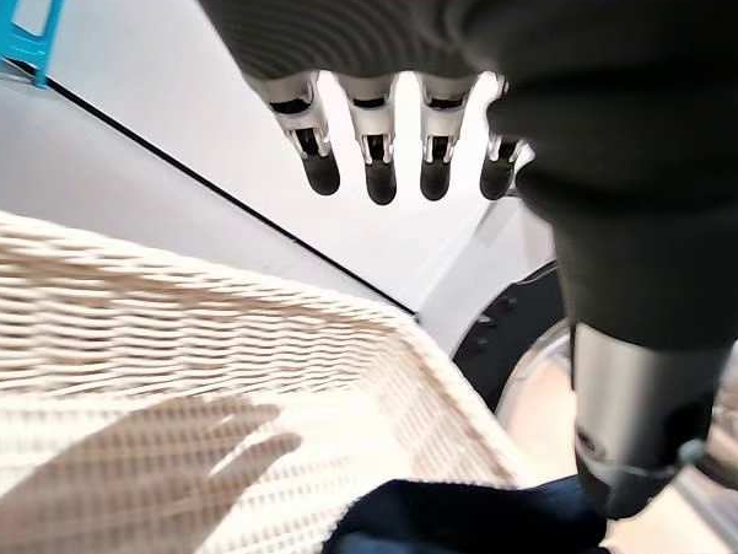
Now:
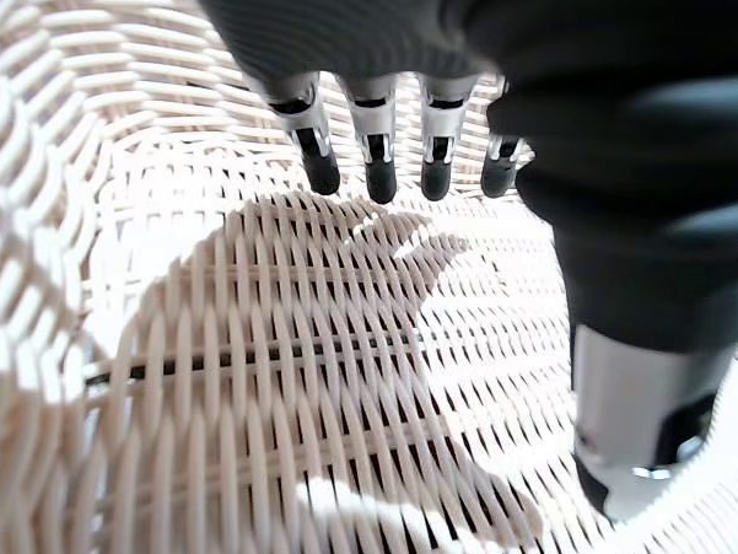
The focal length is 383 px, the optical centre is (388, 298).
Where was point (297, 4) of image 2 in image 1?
on the gripper
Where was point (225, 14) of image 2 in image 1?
on the gripper
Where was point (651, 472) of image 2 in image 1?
on the gripper
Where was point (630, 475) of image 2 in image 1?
on the gripper
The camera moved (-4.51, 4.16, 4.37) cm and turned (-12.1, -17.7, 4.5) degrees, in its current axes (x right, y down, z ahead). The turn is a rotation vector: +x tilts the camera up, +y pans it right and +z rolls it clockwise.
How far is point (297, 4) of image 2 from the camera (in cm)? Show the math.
Same point in image 1: it moves with the camera, so can't triangulate
Depth ≈ 6.3 cm
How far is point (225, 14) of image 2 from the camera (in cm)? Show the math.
Same point in image 1: it moves with the camera, so can't triangulate
Depth ≈ 6.8 cm
